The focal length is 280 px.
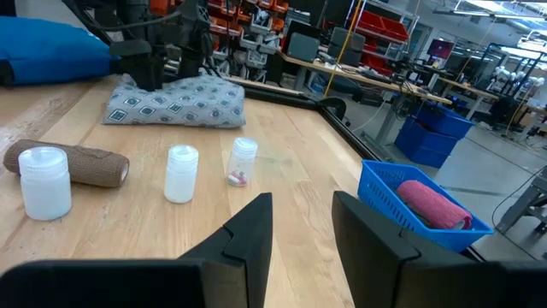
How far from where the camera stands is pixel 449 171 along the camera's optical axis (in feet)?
10.43

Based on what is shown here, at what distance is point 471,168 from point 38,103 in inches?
163.88

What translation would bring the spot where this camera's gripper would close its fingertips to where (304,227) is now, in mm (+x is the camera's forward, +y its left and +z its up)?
(236, -27, -72)

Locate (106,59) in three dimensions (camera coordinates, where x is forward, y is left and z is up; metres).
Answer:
(0.557, 0.344, 0.195)

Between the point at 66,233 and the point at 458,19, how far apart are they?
5.67m

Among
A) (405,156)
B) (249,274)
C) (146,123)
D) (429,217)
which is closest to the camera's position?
(249,274)

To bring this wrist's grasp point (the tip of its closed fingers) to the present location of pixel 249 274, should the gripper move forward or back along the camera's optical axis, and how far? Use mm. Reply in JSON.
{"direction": "back", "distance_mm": 48}

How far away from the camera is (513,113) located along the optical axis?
439.4cm

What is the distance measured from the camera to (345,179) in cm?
48.5

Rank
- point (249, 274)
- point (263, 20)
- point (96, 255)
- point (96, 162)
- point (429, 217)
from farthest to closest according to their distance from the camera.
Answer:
point (263, 20)
point (429, 217)
point (96, 162)
point (96, 255)
point (249, 274)

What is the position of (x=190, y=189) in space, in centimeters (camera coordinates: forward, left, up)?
(31.6, 9.7, -4.0)

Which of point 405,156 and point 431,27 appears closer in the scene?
point 405,156

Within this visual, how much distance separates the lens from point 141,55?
1.429ft

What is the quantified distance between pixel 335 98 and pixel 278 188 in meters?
0.50

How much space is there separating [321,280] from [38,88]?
1.817 ft

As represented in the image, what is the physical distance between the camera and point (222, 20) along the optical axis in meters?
2.41

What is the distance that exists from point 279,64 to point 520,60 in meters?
4.13

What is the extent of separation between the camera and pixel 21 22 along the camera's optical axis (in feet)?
1.62

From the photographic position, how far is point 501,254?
6.672 feet

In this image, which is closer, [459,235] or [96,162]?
[96,162]

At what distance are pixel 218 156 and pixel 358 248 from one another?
0.38m

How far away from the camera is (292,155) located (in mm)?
511

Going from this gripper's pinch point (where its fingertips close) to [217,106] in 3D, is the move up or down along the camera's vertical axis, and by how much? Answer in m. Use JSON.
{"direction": "up", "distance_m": 0.105}

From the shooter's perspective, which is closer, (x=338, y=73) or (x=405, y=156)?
(x=338, y=73)

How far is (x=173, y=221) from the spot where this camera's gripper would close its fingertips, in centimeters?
22.7

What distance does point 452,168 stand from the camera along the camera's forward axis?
3283 mm

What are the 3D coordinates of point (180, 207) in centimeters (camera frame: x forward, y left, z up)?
(31.5, 10.8, -6.0)
